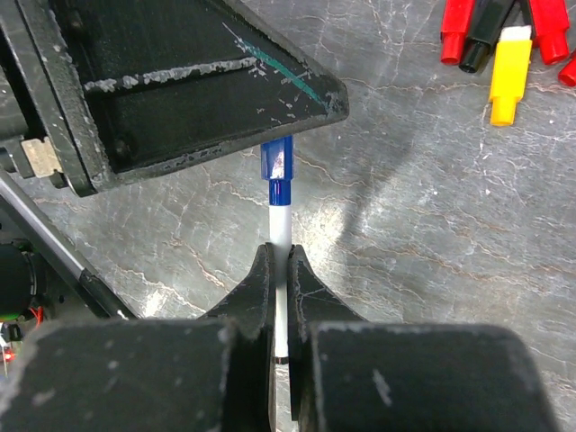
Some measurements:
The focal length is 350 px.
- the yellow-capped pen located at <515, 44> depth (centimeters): 14.9
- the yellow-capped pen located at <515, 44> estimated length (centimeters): 4.2
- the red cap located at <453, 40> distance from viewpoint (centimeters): 16.1
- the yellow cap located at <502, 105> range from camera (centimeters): 15.3
